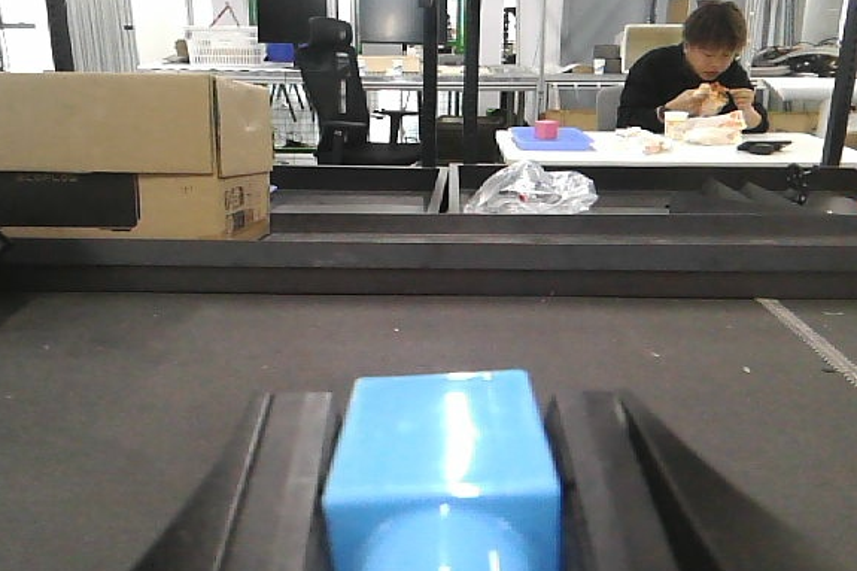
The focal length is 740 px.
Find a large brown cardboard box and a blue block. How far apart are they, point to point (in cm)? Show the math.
Large brown cardboard box: at (190, 136), depth ≈ 95.4 cm
Blue block: at (444, 497), depth ≈ 8.5 cm
Difference in the image plane ≈ 36.4 cm
Depth difference = 95.4 − 8.5 = 86.9 cm
Total distance = √(difference in the image plane² + depth difference²) = √(36.4² + 86.9²) = 94.2 cm
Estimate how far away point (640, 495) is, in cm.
8.6
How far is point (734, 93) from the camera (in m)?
2.24
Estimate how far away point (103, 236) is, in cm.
98.7
